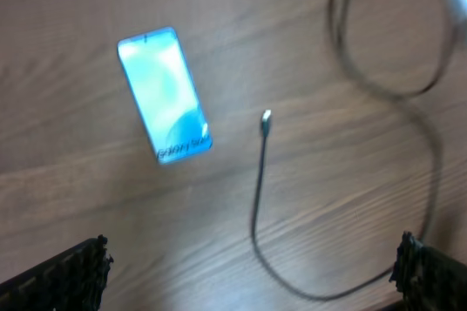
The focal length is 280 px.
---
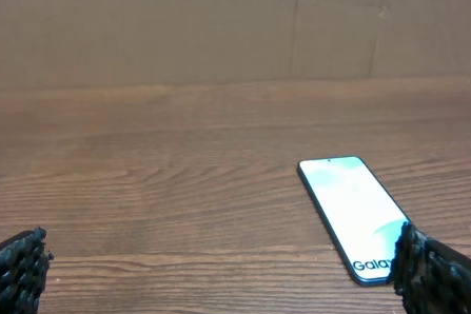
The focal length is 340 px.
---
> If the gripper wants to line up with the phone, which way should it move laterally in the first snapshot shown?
Left
